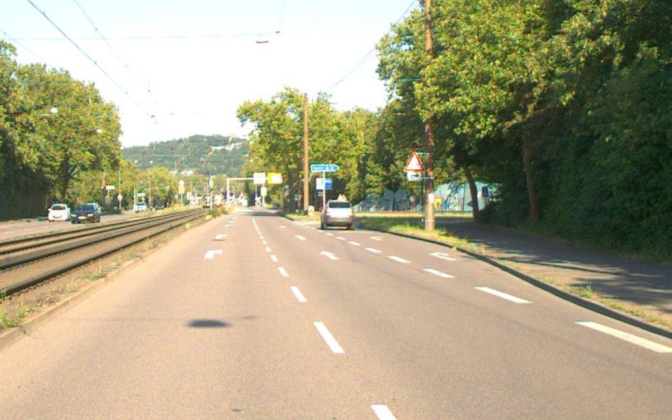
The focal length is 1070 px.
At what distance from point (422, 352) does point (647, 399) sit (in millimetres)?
2905

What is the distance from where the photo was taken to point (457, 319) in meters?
14.1

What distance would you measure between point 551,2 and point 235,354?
42322mm

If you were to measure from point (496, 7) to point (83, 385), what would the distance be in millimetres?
42329

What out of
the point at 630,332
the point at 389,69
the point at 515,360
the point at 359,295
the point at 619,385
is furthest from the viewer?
the point at 389,69

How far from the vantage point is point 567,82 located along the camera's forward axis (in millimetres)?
36121

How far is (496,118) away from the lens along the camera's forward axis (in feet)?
156

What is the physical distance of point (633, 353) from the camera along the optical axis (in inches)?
429

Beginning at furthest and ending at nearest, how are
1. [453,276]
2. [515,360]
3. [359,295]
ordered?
[453,276], [359,295], [515,360]

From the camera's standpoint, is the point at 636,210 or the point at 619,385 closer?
the point at 619,385

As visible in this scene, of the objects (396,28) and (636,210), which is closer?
(636,210)

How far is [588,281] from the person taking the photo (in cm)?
1928

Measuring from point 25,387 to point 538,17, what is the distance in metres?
43.9

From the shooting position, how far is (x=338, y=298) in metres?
17.0

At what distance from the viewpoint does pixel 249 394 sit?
27.6 feet

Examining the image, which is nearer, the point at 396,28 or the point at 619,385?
the point at 619,385

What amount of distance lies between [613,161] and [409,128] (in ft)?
124

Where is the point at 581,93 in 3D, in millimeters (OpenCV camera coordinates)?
(8571, -3875, 37725)

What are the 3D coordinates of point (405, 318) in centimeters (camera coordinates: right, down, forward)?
(91, 136, 1414)

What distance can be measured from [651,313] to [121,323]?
675 centimetres

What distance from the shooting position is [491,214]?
233ft

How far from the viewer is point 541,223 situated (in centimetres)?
4890

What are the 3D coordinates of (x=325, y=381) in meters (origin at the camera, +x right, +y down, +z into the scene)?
(-0.09, 1.38, 9.06)
